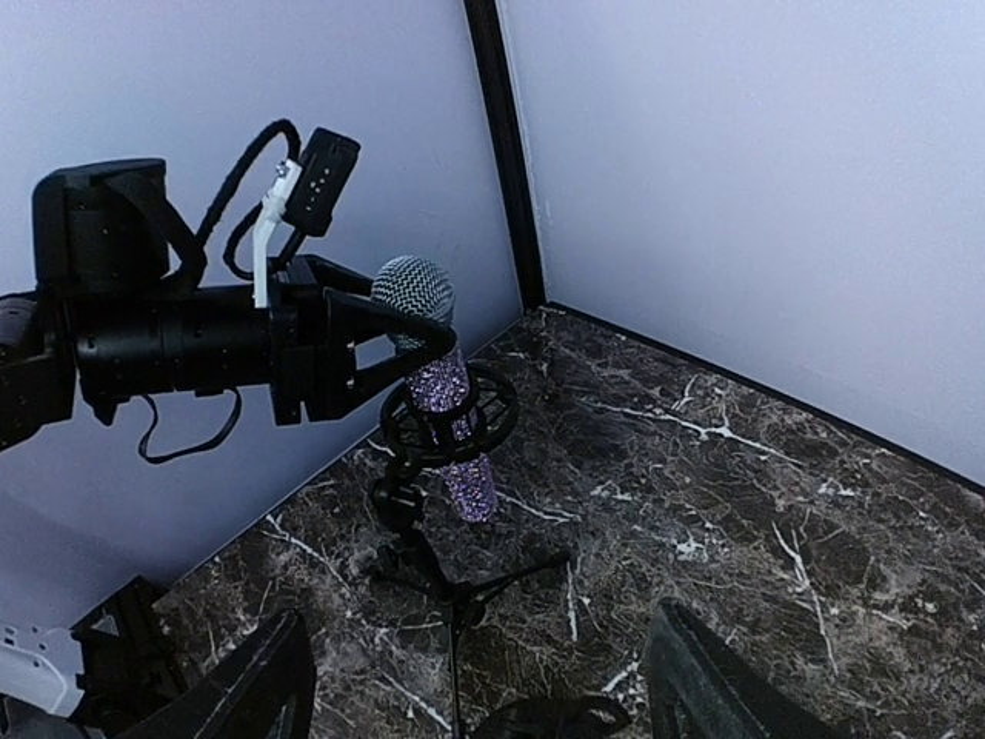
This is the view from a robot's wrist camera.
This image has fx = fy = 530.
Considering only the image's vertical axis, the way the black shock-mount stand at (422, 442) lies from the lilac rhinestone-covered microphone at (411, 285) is down.
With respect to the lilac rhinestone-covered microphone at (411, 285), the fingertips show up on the right side of the frame.
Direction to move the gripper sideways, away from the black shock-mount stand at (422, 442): right.
